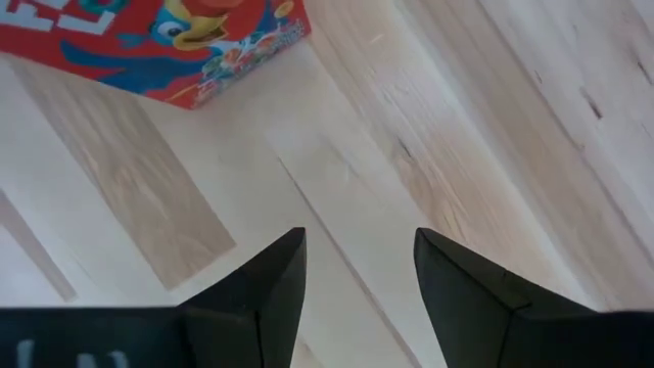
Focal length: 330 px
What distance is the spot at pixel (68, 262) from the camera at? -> 7.0 inches
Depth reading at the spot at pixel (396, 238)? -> 6.5 inches
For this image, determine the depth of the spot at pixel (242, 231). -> 6.7 inches
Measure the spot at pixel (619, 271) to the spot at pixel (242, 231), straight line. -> 7.4 inches
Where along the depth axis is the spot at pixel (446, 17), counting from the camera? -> 6.2 inches
